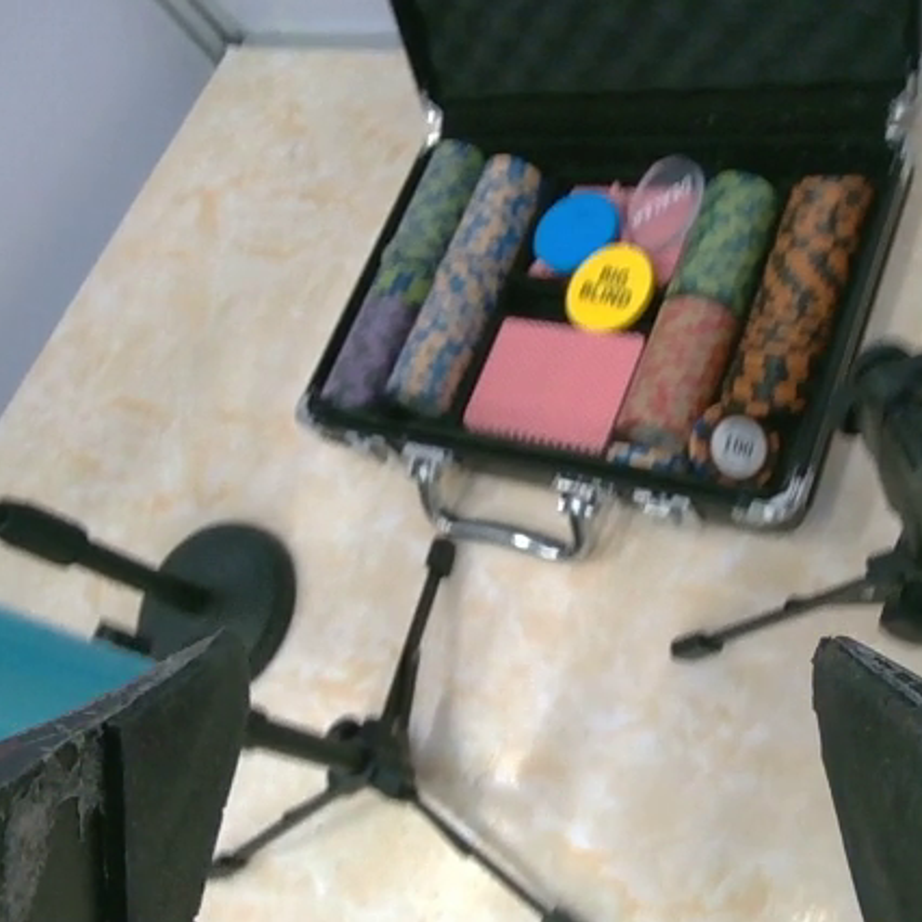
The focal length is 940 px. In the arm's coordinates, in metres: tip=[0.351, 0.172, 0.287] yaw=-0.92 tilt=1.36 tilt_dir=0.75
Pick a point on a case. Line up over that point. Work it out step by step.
Case: at (767, 87)
Going straight down, the gripper lands at: (819, 862)
Offset right in the picture: about 0.030 m, after correcting for the viewing angle (in raw pixels, the point is left of the landing spot)
Offset up in the picture: about 0.369 m
Picture right, in the arm's axes = (cos(yaw), sin(yaw)) = (cos(-0.92), sin(-0.92)) = (0.606, -0.796)
Picture up, in the arm's axes = (-sin(yaw), cos(yaw)) = (0.796, 0.606)
Move = offset right * picture right + offset up * picture up = 0.030 * (0.606, -0.796) + 0.369 * (0.796, 0.606) = (0.312, 0.200) m
Goal = tip + move = (0.351, 0.172) + (0.312, 0.200) = (0.663, 0.372) m
Length of the move = sqrt(0.312^2 + 0.200^2) = 0.371 m
Lined up to begin with (within 0.02 m)? 0.371 >= 0.02, so no
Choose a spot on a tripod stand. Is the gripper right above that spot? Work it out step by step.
Tripod stand: at (914, 583)
Going straight down, the gripper lands at: (819, 862)
Offset right in the picture: about 0.056 m
Offset up in the picture: about 0.083 m
Picture right, in the arm's axes = (cos(yaw), sin(yaw)) = (cos(-0.92), sin(-0.92)) = (0.606, -0.796)
Picture up, in the arm's axes = (-sin(yaw), cos(yaw)) = (0.796, 0.606)
Move = offset right * picture right + offset up * picture up = 0.056 * (0.606, -0.796) + 0.083 * (0.796, 0.606) = (0.100, 0.006) m
Goal = tip + move = (0.351, 0.172) + (0.100, 0.006) = (0.451, 0.178) m
Length of the move = sqrt(0.100^2 + 0.006^2) = 0.100 m
Lined up (within 0.02 m)? 0.100 >= 0.02, so no
